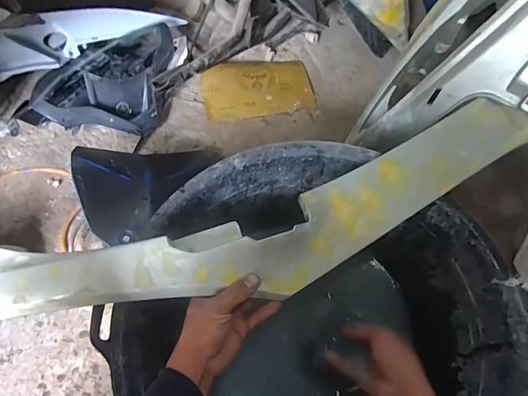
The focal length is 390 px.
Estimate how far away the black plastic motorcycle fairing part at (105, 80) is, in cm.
77.8
